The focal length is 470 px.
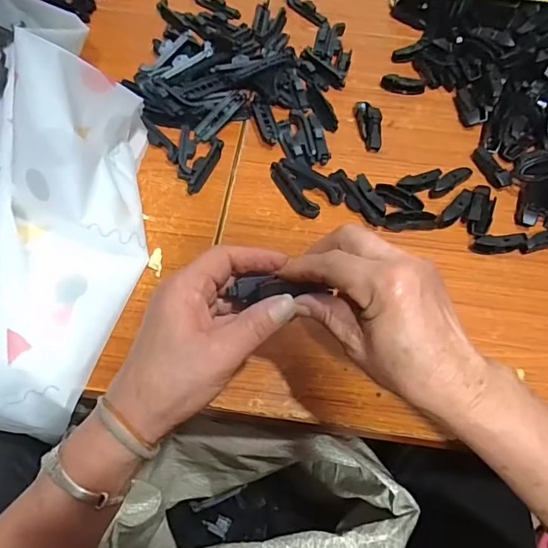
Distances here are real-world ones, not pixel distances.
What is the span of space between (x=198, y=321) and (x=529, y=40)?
522 millimetres

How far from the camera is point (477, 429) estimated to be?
0.861 ft

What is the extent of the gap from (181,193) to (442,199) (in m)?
0.270

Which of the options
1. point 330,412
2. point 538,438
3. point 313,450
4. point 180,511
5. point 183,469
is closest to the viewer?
point 538,438

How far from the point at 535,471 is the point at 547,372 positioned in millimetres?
170

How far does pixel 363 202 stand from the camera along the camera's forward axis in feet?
1.535

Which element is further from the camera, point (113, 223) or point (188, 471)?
point (188, 471)

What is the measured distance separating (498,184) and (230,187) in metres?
0.279

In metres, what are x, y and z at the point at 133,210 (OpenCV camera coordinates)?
(-0.132, -0.060, 0.442)

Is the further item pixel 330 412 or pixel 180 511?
pixel 180 511

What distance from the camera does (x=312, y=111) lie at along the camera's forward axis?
53.4cm

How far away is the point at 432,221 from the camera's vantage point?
1.533 ft

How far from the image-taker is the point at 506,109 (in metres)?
0.522

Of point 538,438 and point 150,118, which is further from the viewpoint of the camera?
point 150,118

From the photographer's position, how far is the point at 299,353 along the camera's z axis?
40.5 centimetres

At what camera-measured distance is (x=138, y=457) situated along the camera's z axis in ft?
0.874

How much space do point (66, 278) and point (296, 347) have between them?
21.6 cm

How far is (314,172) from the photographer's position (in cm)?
48.7

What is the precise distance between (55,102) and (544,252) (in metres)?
0.461

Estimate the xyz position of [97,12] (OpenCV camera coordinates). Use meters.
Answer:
(-0.233, -0.345, 0.619)

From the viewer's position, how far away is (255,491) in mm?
617

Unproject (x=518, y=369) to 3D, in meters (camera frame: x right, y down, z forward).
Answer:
(0.209, 0.082, 0.400)

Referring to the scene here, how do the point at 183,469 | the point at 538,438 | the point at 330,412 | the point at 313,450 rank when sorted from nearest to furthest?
the point at 538,438, the point at 330,412, the point at 313,450, the point at 183,469
